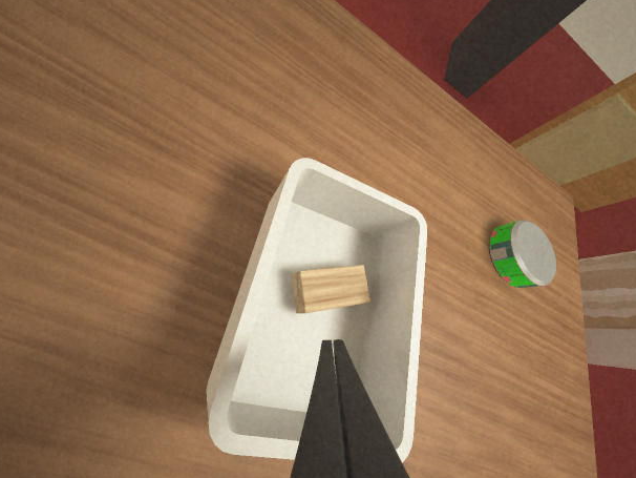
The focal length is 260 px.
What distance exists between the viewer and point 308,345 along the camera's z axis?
0.687 ft

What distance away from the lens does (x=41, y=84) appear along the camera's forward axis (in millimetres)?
186

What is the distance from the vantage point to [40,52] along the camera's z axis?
192mm

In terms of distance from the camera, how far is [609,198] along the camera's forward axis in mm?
1826

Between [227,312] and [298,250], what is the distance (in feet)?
0.247

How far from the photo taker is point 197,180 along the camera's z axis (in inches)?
8.36

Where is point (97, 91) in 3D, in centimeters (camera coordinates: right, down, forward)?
(-17.0, -11.3, 20.0)

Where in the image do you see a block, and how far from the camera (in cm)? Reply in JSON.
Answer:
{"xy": [330, 288], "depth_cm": 20.6}

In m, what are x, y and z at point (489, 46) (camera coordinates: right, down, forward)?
(0.993, -1.114, 1.486)

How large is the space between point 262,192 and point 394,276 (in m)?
0.137

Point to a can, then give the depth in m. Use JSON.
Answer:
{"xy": [523, 254], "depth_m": 0.306}

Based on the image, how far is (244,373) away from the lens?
0.186m

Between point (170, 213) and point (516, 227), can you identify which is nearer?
point (170, 213)

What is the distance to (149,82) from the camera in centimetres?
21.8

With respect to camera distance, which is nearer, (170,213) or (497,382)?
(170,213)

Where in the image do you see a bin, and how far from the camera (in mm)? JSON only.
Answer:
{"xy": [292, 340], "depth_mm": 205}

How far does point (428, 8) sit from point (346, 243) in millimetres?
2502

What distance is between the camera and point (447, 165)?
0.351 meters

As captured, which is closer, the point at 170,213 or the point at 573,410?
the point at 170,213

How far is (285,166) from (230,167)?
0.169 feet
